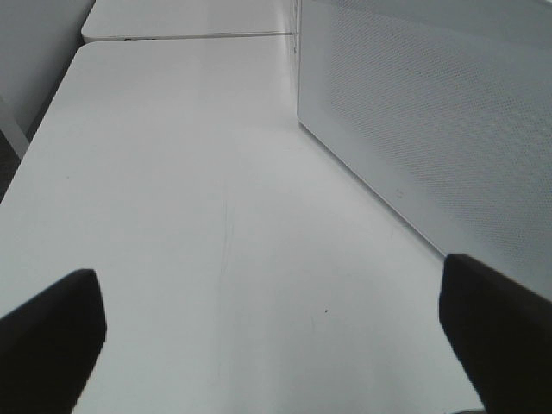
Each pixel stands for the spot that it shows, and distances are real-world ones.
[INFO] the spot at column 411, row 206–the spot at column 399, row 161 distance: 2.0 in
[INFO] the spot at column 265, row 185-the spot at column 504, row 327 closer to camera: the spot at column 504, row 327
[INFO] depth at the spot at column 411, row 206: 16.8 in
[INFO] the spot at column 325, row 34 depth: 17.0 in
